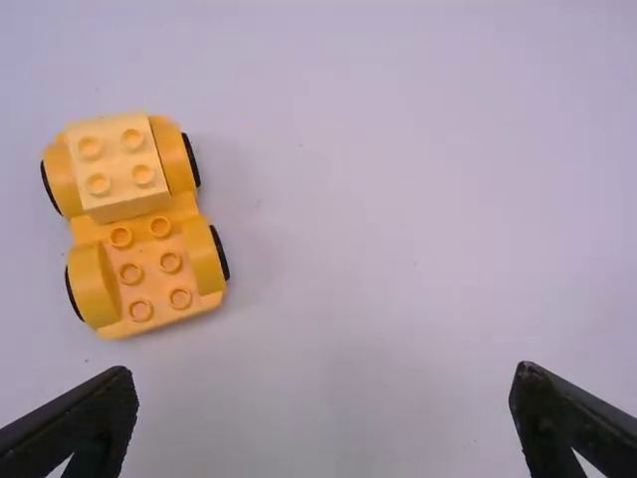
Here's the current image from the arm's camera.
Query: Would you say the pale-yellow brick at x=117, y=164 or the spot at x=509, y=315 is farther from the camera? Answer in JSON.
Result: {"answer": "spot at x=509, y=315"}
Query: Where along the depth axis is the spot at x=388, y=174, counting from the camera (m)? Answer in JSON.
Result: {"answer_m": 0.225}
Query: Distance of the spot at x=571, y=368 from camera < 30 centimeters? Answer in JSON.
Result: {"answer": true}
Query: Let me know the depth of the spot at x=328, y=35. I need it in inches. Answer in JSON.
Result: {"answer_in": 9.6}
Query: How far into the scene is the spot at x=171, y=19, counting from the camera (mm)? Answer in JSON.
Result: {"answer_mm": 221}
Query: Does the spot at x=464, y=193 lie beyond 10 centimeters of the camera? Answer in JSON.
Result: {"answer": true}
